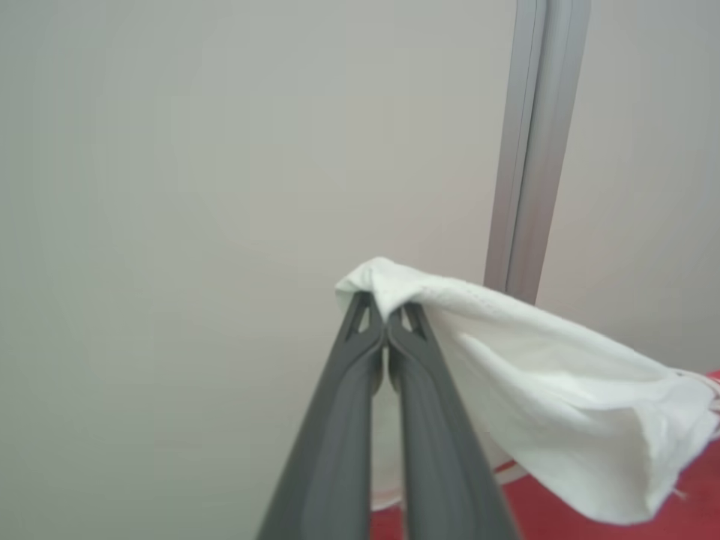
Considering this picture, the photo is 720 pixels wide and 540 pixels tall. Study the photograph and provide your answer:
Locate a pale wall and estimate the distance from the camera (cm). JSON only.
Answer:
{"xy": [139, 188], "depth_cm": 33.4}

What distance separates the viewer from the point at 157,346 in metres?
0.396

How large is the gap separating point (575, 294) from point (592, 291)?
0.021 metres

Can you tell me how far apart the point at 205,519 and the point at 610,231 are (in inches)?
24.45

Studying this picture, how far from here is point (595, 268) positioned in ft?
1.262

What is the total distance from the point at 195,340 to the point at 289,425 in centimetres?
15.1

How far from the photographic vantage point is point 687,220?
14.40 inches

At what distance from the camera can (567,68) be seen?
312 mm

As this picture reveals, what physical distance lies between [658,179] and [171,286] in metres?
0.506

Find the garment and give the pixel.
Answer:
(566, 406)

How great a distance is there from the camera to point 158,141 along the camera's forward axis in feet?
1.048

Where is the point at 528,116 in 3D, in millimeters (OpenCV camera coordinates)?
(157, -143, 323)

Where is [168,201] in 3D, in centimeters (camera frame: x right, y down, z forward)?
(-17.0, -6.1, 33.9)

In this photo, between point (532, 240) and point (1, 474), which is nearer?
point (532, 240)

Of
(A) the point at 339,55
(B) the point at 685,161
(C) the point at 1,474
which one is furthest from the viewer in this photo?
(C) the point at 1,474

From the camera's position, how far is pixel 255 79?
30.5 centimetres

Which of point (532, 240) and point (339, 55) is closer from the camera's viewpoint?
point (339, 55)

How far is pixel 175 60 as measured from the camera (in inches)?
11.71

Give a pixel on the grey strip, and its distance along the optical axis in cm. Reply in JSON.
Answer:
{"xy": [532, 151], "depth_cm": 33.5}

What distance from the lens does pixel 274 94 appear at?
0.309 metres
